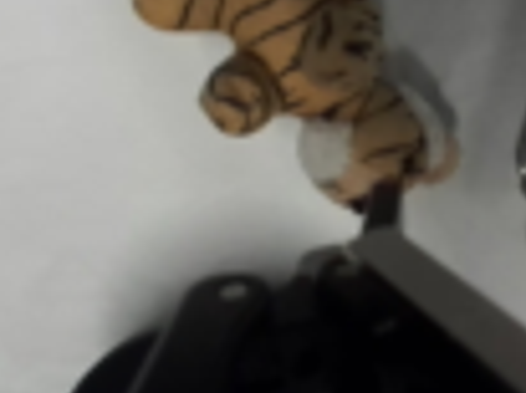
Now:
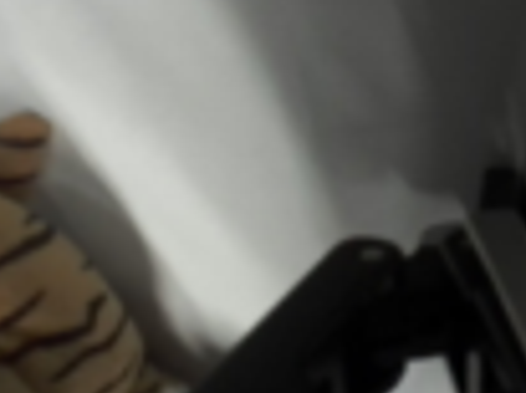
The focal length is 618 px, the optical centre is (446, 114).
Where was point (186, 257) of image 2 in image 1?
[403, 14]
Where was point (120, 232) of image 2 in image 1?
out of view
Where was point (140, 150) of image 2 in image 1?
out of view
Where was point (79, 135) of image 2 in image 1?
out of view
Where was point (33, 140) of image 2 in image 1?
out of view
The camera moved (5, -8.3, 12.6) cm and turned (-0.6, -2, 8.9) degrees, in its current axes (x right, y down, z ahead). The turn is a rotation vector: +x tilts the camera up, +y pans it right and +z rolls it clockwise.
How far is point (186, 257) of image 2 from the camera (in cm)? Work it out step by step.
Match in image 1: (403, 14)
Lens distortion: small
Corrected for the turn = (403, 14) rotated by (0.6, 2, -8.9) degrees = (409, 14)
Parallax in y = 14 - 257 = -243 px
Pixels from centre = 14 - 114 = -100 px
Depth = (focal length * move down - pixels from centre * move ahead) / parallax = (618 * (-8.3) - (-100) * 12.6) / (-243) = (-5129.4 - (-1260)) / (-243) = -3869.4 / (-243) = 15.9 cm
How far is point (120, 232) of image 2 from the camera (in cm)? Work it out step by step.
Match in image 1: out of view, so can't triangulate
Depth by eye ≈ 15.6 cm
